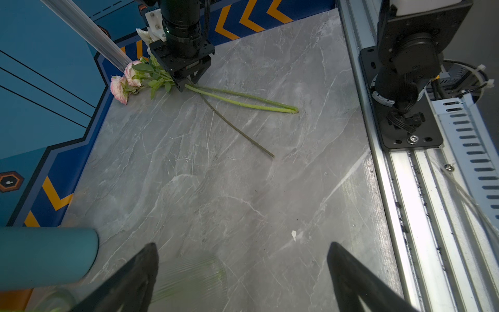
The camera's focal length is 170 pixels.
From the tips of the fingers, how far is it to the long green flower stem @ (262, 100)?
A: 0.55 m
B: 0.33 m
B
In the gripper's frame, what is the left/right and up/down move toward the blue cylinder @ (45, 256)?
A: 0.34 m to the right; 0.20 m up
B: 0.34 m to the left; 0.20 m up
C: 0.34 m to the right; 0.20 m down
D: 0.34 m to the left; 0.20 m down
D
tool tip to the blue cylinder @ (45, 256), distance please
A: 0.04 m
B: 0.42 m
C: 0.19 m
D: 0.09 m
B
